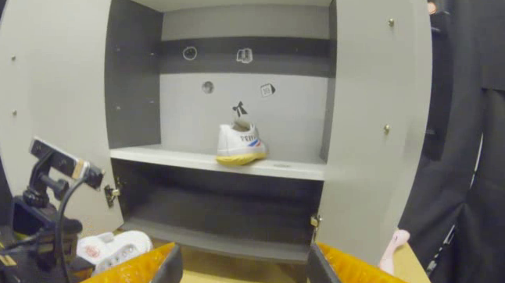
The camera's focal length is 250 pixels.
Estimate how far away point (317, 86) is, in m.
0.647
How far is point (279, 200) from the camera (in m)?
0.698
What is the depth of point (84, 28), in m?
0.356
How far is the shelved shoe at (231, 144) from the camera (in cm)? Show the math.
True size ≈ 8.4 cm
Edges: (217, 150), (258, 135)
Size in pixels = √((258 - 217)² + (150 - 135)²) = 44 px
Distance from the camera = focal length · true size / size in pixels = 250 · 8.4 / 44 = 47.7 cm
